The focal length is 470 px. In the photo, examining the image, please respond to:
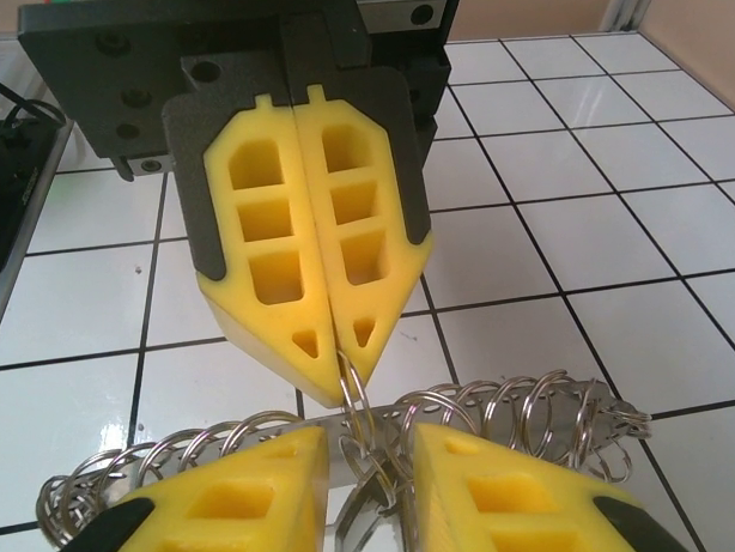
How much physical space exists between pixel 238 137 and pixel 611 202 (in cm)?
40.6

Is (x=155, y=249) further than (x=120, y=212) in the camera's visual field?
No

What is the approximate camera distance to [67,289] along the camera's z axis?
13.41 inches

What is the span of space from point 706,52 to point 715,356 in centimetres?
46.6

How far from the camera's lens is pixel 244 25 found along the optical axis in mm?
103

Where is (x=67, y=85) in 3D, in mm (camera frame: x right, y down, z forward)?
(-67, -42, 103)

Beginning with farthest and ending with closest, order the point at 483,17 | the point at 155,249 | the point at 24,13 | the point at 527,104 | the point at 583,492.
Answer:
the point at 483,17 > the point at 527,104 > the point at 155,249 > the point at 24,13 > the point at 583,492

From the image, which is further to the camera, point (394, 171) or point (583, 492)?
point (394, 171)

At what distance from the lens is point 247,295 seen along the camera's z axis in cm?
9.5

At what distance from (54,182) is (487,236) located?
14.97 inches

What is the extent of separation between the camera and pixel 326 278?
98 mm

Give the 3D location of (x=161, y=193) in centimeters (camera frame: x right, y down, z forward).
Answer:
(-18.0, -7.2, 40.8)

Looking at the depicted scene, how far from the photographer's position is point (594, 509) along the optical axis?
0.199 ft

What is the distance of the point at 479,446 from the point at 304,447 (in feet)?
0.096

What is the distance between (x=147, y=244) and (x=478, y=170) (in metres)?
0.295

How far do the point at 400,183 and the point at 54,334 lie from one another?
1.023ft

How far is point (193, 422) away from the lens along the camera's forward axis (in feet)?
0.925

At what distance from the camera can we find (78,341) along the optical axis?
0.313 meters

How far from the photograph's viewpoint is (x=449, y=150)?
46.1cm

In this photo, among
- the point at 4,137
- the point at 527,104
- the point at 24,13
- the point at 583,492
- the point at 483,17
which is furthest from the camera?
the point at 483,17

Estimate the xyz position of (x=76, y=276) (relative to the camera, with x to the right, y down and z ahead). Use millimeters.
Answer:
(-218, 0, 348)

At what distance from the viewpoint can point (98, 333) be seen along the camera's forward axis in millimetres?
318

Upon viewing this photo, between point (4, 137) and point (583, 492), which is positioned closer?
point (583, 492)
